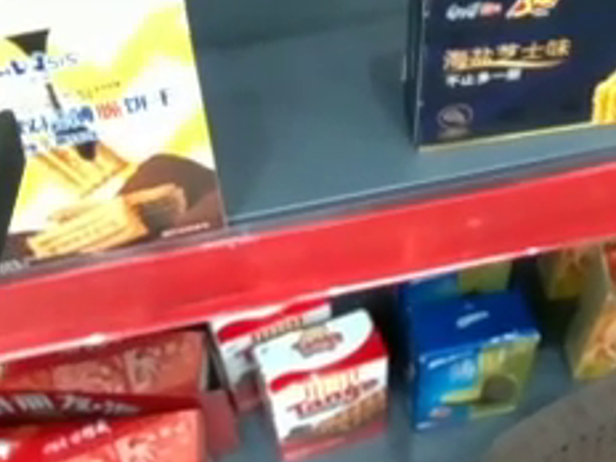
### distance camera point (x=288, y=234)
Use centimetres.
Close to 41.2 cm.

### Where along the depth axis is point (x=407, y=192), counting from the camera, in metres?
It's roughly 0.424 m from the lens.

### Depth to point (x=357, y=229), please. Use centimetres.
Roughly 41.8 cm.

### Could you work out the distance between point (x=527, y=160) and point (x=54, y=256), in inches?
roughly 9.0 in

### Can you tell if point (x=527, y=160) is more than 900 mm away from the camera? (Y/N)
N

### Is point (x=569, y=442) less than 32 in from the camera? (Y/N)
Y

